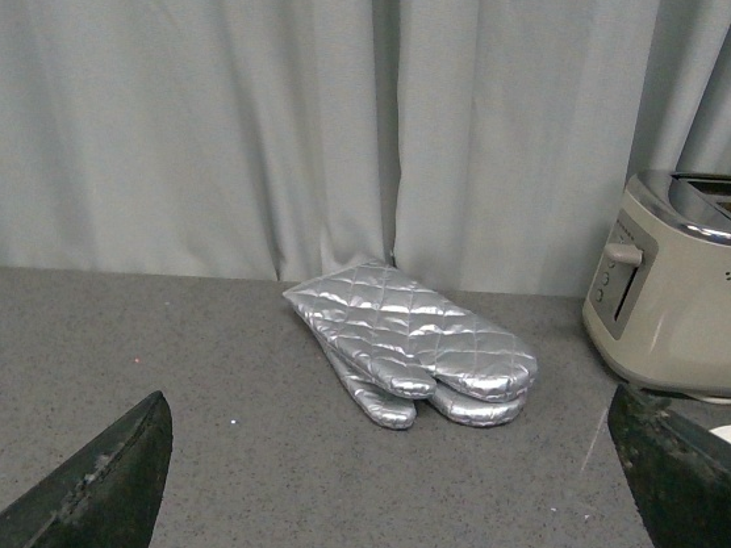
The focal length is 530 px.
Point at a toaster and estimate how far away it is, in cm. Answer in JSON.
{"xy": [669, 305], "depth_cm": 48.0}
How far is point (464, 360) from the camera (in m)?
0.509
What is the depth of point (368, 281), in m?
0.633
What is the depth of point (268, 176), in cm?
63.5
